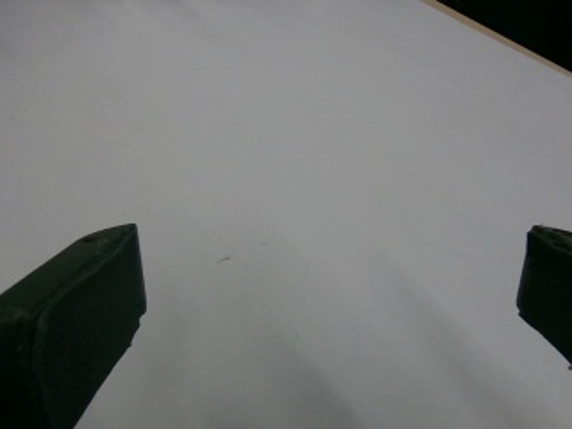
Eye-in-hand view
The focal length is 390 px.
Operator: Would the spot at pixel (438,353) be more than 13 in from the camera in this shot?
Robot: no
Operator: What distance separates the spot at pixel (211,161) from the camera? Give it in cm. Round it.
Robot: around 19 cm
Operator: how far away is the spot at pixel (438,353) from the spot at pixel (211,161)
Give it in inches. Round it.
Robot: around 5 in
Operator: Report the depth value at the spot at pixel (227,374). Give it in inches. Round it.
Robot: around 5 in
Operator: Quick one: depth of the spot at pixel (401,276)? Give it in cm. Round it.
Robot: around 17 cm
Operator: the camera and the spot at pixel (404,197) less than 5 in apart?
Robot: no
